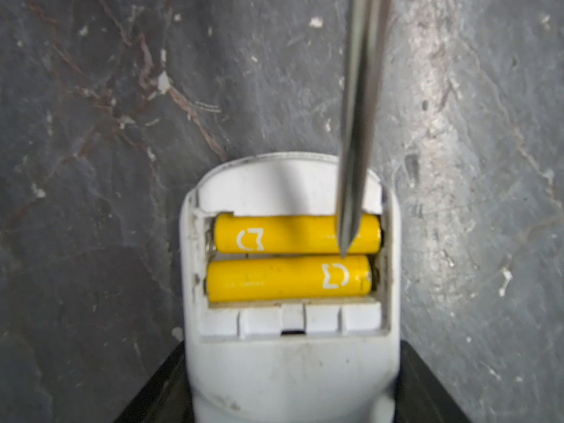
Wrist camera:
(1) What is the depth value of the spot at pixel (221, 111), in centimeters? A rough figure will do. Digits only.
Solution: 9
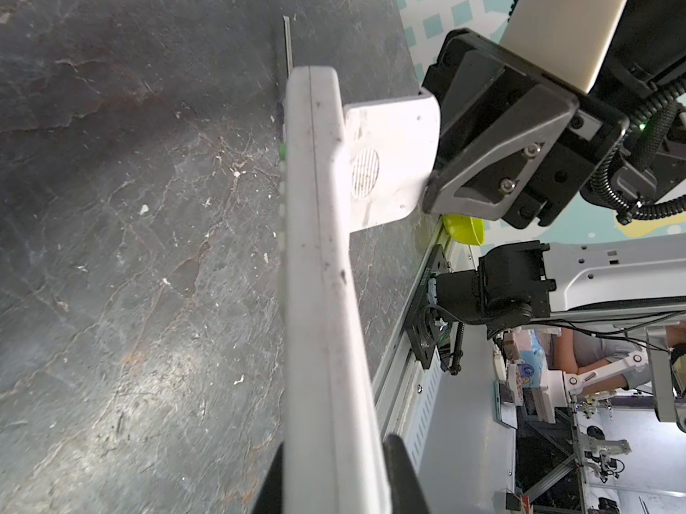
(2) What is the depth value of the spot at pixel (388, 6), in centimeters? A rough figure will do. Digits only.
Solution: 59
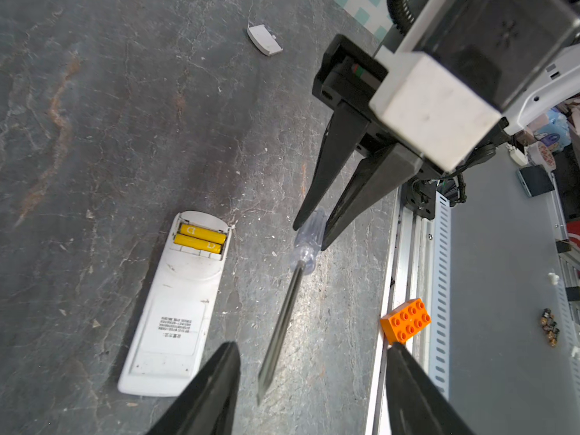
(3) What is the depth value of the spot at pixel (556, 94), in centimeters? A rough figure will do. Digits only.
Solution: 30
